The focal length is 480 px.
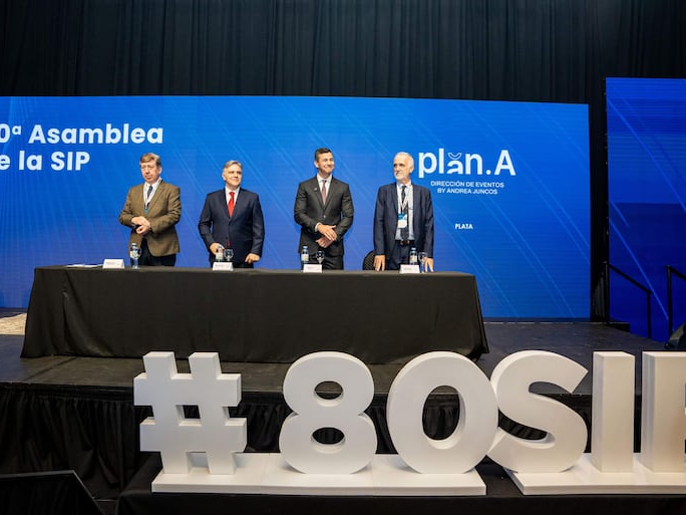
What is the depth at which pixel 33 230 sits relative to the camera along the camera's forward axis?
18.3 feet

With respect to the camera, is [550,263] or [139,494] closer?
[139,494]

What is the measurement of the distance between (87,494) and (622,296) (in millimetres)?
5585

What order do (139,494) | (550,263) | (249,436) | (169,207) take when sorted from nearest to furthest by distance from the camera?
(139,494) < (249,436) < (169,207) < (550,263)

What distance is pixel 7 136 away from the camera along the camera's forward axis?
558 centimetres

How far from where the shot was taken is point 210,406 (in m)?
1.41

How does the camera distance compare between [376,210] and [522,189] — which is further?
[522,189]

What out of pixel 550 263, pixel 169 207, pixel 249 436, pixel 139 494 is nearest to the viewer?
pixel 139 494

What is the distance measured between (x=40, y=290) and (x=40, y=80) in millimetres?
4196

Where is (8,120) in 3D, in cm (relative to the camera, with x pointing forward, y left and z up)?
(558, 379, 155)

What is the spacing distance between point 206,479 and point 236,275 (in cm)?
137

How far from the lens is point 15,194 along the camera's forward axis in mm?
5578

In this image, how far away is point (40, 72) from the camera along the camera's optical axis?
575 cm

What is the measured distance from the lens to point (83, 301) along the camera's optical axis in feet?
8.89

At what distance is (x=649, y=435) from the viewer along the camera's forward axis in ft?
4.69

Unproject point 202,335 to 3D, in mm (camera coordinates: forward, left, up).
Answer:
(2667, 772, -430)

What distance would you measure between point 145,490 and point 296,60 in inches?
204

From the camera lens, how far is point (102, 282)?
269 cm

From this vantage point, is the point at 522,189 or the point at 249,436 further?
the point at 522,189

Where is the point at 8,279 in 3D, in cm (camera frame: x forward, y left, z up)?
(559, 380, -25)

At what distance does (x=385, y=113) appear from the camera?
5397 mm

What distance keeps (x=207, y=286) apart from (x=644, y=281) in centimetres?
494

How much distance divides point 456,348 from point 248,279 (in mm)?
1202
